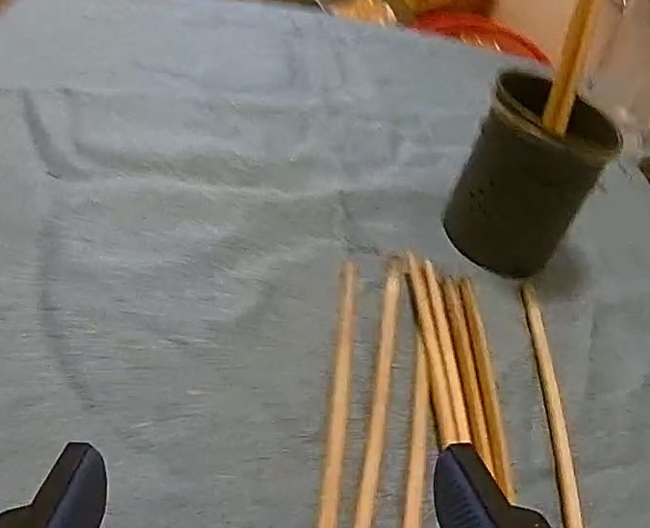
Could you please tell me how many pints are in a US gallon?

There are eight pints in a US gallon.

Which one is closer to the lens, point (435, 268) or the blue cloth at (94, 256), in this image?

the blue cloth at (94, 256)

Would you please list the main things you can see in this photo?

There is a dark cup with sticks standing in it, several loose wooden sticks, a grey-blue cloth, part of a red object in the background and two dark gripper fingers.

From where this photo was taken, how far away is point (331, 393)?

0.256m

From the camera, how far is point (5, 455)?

0.196m

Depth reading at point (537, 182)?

0.300m

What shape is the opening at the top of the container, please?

Round

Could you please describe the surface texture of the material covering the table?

Wrinkled and creased

